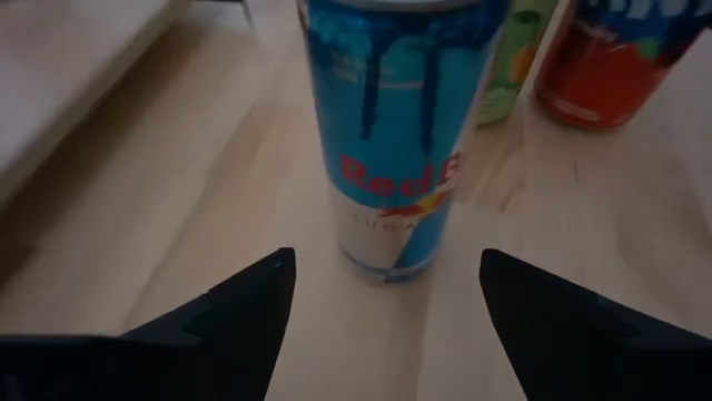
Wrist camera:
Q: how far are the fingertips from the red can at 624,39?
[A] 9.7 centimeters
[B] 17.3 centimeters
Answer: [B] 17.3 centimeters
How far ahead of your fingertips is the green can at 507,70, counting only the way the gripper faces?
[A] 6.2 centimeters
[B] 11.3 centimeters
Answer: [B] 11.3 centimeters
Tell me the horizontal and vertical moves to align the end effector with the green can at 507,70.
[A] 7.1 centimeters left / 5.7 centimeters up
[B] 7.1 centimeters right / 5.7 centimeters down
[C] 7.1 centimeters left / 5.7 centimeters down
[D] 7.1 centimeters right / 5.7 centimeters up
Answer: [D] 7.1 centimeters right / 5.7 centimeters up
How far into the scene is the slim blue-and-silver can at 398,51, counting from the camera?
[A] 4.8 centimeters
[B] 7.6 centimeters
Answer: [B] 7.6 centimeters
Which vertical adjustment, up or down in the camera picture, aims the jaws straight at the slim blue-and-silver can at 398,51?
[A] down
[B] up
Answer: [B] up
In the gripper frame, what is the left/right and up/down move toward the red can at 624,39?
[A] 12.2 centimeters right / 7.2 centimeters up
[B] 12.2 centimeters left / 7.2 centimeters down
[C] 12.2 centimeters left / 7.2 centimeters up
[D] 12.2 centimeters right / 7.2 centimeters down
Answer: [A] 12.2 centimeters right / 7.2 centimeters up
